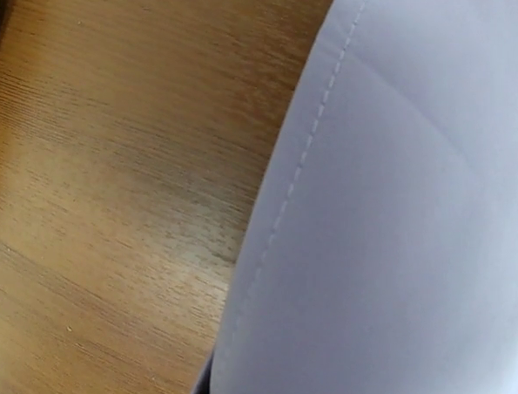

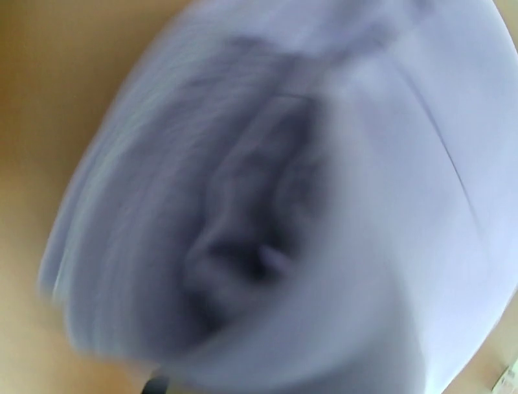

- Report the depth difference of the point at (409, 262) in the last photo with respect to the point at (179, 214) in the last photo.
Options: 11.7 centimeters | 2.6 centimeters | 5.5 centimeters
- 2.6 centimeters
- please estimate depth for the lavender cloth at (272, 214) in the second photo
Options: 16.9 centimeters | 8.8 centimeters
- 8.8 centimeters
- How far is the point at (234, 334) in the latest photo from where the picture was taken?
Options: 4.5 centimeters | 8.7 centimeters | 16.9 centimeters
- 8.7 centimeters
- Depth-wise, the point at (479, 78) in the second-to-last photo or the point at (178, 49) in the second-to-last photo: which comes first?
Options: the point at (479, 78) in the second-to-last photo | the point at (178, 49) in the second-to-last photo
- the point at (479, 78) in the second-to-last photo
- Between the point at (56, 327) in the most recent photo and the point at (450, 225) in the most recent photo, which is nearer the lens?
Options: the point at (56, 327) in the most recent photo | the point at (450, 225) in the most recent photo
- the point at (56, 327) in the most recent photo
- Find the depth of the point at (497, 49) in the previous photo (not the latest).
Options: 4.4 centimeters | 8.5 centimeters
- 8.5 centimeters
